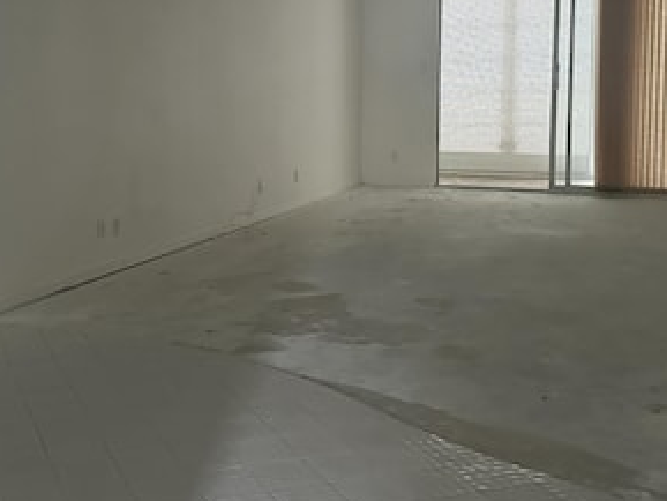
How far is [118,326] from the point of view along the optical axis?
16.7 ft

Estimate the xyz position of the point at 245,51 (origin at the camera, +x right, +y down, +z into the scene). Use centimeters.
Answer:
(-69, -158, 798)

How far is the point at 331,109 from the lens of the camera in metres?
9.85

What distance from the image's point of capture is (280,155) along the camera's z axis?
28.7 ft

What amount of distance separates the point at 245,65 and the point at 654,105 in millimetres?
3902

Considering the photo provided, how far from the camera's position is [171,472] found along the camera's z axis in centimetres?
329

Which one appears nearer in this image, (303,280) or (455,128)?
(303,280)

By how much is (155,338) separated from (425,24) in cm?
621

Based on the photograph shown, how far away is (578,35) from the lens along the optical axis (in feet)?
35.2

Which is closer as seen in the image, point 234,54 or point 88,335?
point 88,335

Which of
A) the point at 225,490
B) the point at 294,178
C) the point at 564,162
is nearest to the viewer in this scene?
the point at 225,490

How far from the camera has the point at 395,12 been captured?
33.7 feet

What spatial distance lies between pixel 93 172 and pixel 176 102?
1111 millimetres

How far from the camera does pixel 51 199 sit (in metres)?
5.74

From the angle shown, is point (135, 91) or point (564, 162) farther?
point (564, 162)

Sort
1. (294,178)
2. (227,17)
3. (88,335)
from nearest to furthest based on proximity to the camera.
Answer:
1. (88,335)
2. (227,17)
3. (294,178)

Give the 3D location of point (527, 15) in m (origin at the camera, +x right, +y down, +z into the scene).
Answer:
(2.19, -2.70, 11.88)

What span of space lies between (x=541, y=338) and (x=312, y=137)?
4804 mm

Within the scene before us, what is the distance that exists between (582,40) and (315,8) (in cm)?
310

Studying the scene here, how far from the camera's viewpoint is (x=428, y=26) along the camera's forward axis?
10209mm

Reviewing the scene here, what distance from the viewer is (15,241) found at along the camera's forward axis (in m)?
5.45

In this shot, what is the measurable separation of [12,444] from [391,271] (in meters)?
3.40

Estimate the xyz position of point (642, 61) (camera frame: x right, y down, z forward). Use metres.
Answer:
(2.75, -1.72, 9.56)
